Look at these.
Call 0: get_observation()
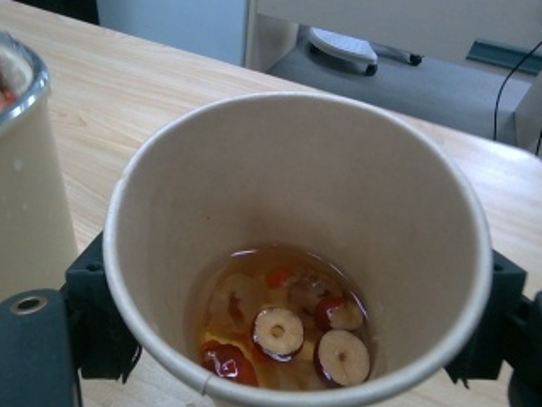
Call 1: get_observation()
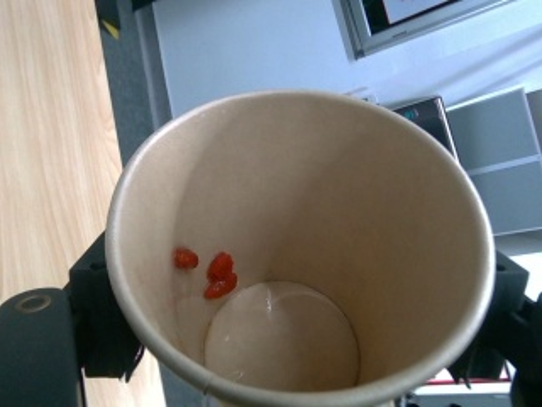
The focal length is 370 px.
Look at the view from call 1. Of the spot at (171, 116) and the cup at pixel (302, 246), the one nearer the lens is the cup at pixel (302, 246).
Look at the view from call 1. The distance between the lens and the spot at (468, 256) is seven centimetres.
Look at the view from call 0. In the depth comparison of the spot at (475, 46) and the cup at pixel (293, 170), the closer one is the cup at pixel (293, 170).
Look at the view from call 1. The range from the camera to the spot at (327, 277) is fourteen centimetres.
